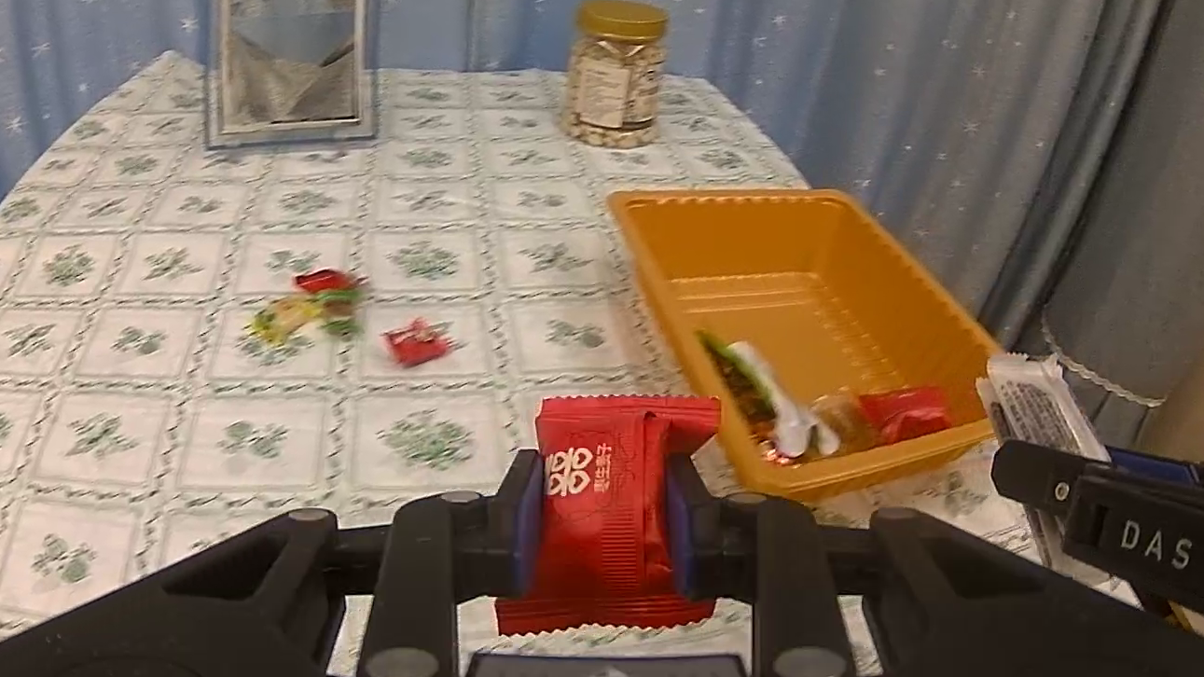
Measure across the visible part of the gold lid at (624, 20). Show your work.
Real size ≈ 8.9 cm
Edges: (577, 13), (666, 27)
Size in the image = √((666 - 577)² + (27 - 13)²) = 90 px
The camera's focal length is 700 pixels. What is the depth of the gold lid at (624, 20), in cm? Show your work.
Distance = focal length × real size / size in the image = 700 × 8.9 / 90 = 69.2 cm
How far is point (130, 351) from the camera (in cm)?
38.3
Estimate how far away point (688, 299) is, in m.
0.514
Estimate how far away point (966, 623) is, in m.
0.062
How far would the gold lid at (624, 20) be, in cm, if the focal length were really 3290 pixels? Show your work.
Distance = focal length × real size / size in the image = 3290 × 8.9 / 90 = 325.3 cm
